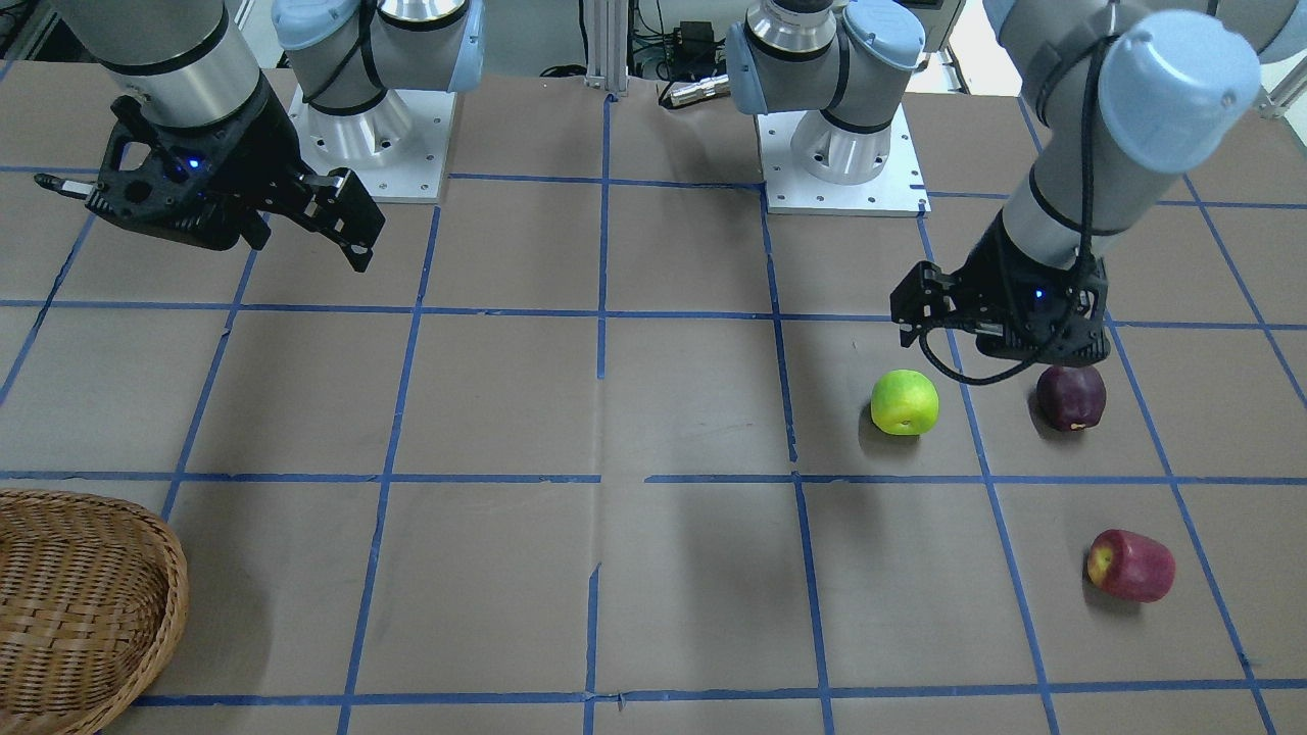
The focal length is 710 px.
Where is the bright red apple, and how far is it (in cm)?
(1129, 565), 76.2 cm
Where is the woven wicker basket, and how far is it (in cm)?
(95, 591), 74.3 cm
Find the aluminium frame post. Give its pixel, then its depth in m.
(607, 18), 1.090 m
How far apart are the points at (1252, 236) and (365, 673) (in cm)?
137.1
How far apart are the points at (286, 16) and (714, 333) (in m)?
0.668
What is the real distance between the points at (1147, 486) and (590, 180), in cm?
85.3
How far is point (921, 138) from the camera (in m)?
1.164
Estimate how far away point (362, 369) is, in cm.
90.9
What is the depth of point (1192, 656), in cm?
78.3
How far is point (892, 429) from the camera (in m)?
0.883
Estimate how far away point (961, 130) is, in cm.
117.9
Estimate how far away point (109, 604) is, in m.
0.738
